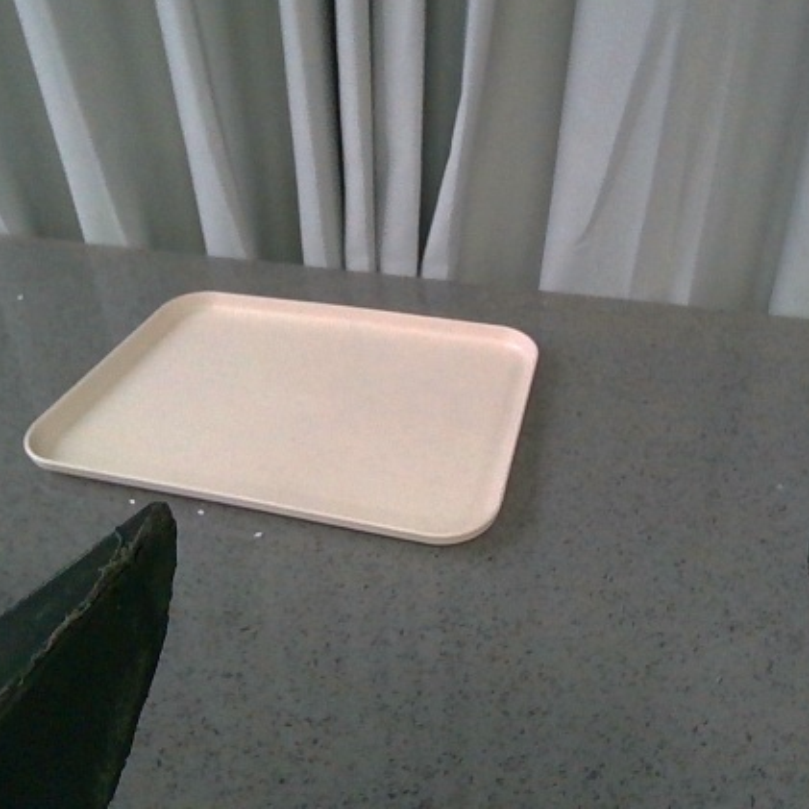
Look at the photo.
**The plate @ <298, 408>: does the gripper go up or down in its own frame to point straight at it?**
down

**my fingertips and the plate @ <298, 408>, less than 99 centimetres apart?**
yep

